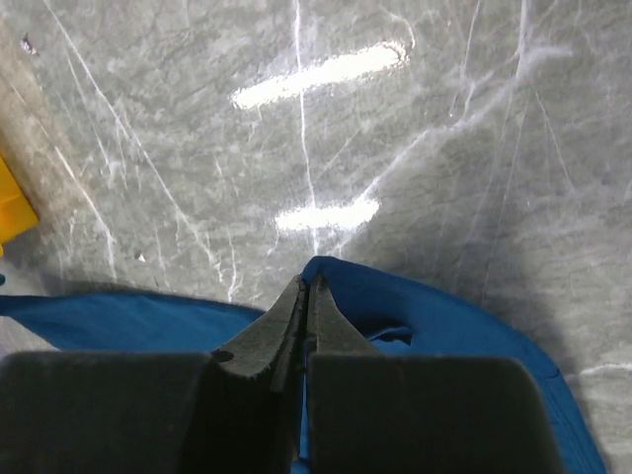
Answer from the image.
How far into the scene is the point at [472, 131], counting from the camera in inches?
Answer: 8.1
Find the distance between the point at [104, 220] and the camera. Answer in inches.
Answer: 14.9
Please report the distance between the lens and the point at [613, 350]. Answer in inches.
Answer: 9.1
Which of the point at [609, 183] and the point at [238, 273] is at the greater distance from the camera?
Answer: point at [238, 273]
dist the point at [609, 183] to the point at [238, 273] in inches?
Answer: 10.5
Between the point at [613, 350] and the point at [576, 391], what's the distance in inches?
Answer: 1.7
